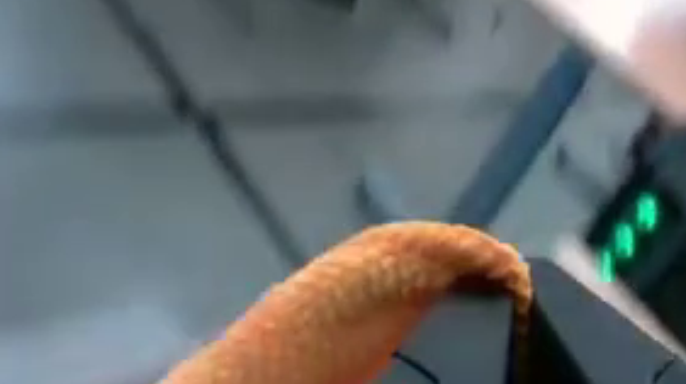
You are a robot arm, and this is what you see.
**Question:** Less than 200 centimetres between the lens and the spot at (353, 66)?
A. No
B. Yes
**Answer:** A

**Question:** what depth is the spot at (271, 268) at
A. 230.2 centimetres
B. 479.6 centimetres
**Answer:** A

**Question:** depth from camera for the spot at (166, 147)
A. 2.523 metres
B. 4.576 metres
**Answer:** A

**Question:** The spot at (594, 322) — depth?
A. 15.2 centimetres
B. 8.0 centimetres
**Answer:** B

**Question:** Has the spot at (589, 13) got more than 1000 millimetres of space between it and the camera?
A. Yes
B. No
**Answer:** A

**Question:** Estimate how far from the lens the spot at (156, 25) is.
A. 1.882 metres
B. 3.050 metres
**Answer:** B

